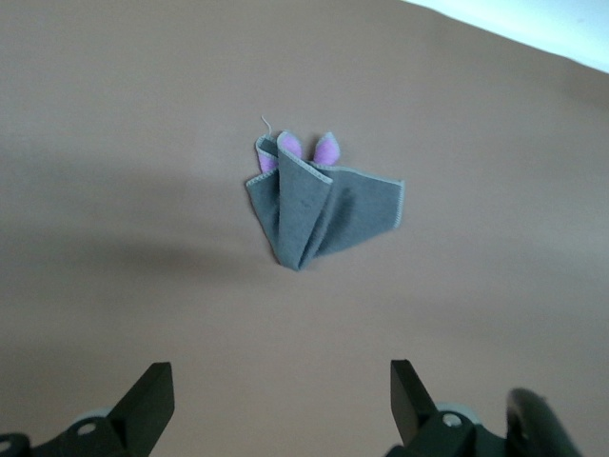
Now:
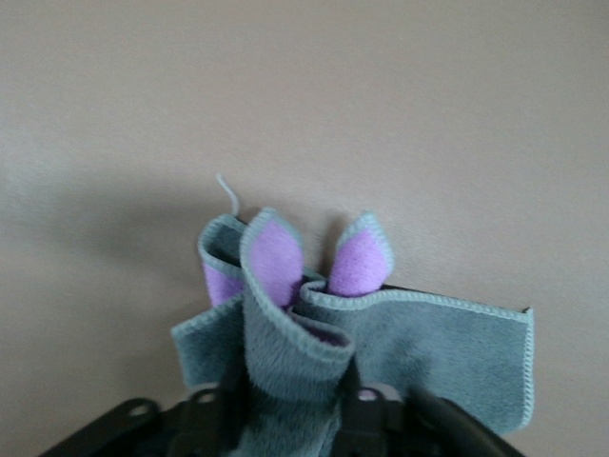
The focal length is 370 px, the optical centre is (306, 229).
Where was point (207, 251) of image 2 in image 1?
[260, 148]
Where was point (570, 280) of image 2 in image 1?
[420, 166]
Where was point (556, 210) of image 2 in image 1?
[415, 134]
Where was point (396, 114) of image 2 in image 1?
[342, 87]
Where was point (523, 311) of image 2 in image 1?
[399, 181]
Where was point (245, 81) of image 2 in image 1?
[272, 71]
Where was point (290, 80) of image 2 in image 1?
[293, 71]
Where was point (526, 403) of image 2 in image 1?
[397, 218]
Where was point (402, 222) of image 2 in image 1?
[344, 138]
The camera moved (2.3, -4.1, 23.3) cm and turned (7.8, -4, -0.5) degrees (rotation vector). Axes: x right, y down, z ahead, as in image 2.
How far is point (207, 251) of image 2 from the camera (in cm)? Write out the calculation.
Match in image 1: (260, 148)
Lens distortion: small
Without the rotation = (260, 148) rotated by (-7.8, 4, 0.5) degrees = (287, 200)
Shift in x = 287 - 207 = 80 px
Pixels from centre = 287 - 306 = -19 px
Depth = (focal length * move right - pixels from centre * move ahead) / shift = (370 * 2.3 - (-19) * 23.3) / 80 = (851 - (-442.7)) / 80 = 1293.7 / 80 = 16.2 cm
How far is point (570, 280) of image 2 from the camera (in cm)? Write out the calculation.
Match in image 1: (420, 166)
Lens distortion: small
Without the rotation = (420, 166) rotated by (-7.8, 4, 0.5) degrees = (448, 217)
Shift in x = 448 - 570 = -122 px
Pixels from centre = 448 - 306 = 142 px
Depth = (focal length * move right - pixels from centre * move ahead) / shift = (370 * 2.3 - 142 * 23.3) / (-122) = (851 - 3308.6) / (-122) = -2457.6 / (-122) = 20.1 cm
